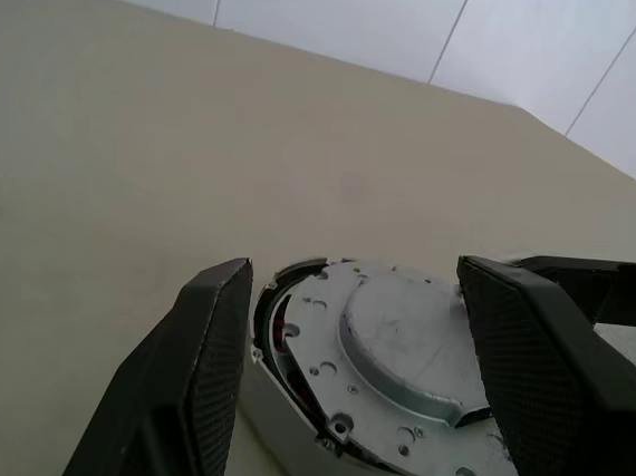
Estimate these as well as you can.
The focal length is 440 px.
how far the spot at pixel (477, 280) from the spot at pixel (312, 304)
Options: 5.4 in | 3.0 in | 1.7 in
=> 3.0 in
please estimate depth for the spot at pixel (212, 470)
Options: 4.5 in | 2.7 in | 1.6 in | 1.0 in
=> 2.7 in
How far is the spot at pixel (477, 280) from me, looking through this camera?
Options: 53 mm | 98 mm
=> 98 mm
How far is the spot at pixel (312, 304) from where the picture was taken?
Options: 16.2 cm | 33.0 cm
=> 16.2 cm
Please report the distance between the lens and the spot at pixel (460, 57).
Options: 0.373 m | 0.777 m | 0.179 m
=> 0.777 m
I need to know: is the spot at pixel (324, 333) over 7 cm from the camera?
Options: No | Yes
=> Yes
